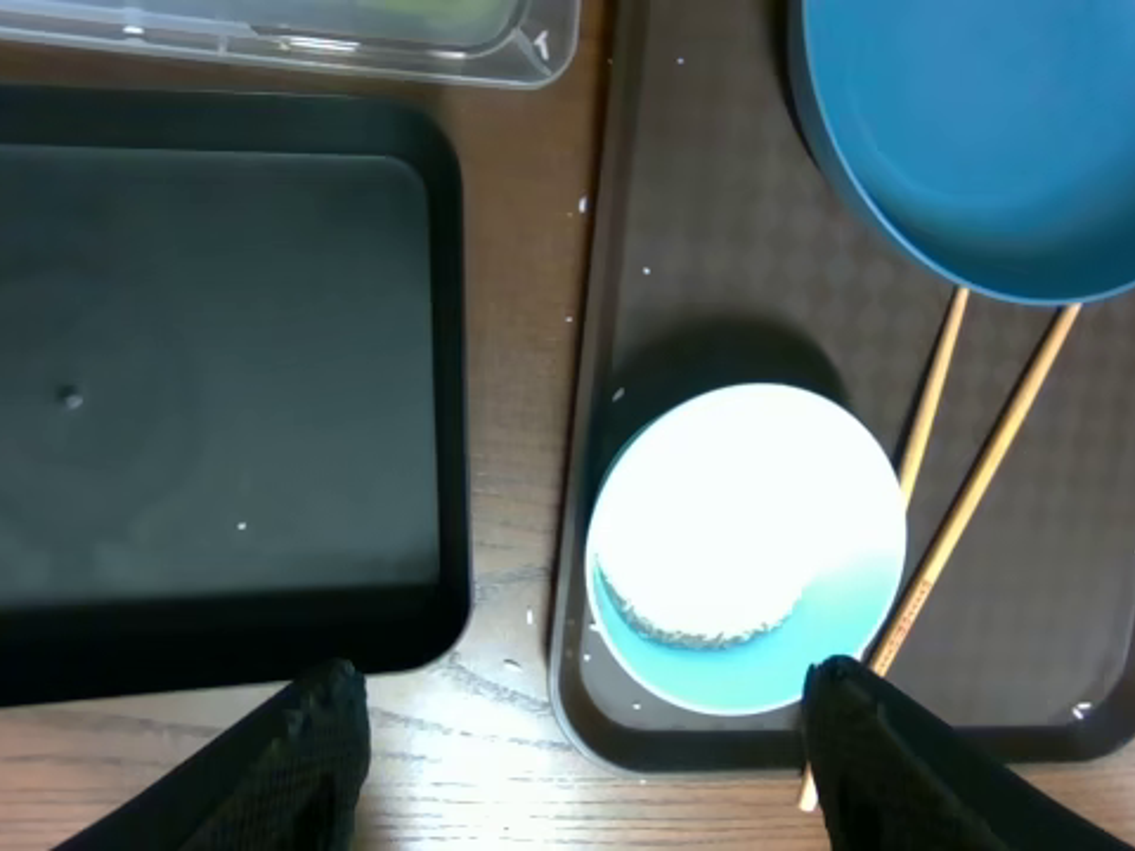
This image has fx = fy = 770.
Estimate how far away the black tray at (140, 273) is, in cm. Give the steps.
True span ≈ 19.7 cm
Edge pixels: (144, 93), (144, 691)
Apparent span = 691 - 93 = 598 px
Depth = focal length × true span / apparent span = 770 × 19.7 / 598 = 25.4 cm
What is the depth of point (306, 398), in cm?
27.8
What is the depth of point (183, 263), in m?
0.264
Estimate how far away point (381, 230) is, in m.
0.275
